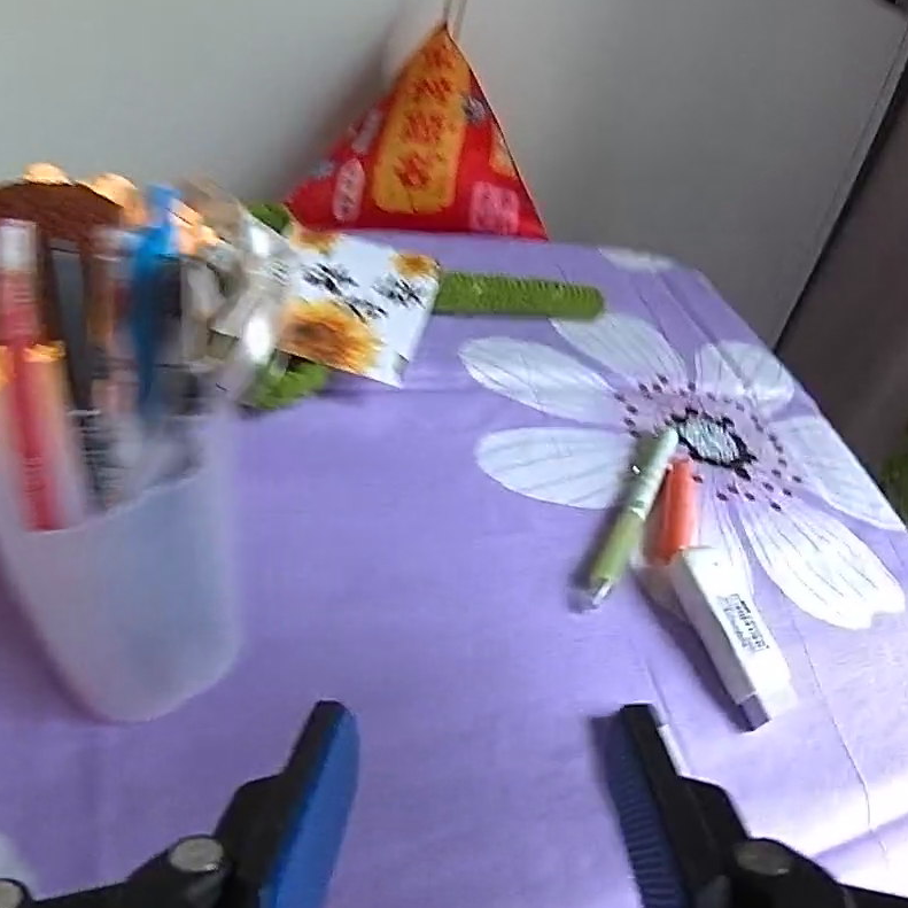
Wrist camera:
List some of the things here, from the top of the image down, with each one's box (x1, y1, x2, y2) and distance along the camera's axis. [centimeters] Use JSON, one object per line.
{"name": "red triangular package", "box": [287, 23, 548, 239], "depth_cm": 47.0}
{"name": "sunflower print card", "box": [278, 227, 440, 386], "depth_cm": 33.0}
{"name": "green pen", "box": [582, 425, 681, 608], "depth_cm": 29.0}
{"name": "orange marker", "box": [647, 455, 699, 566], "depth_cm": 30.5}
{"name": "white tube", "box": [668, 546, 796, 728], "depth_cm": 25.0}

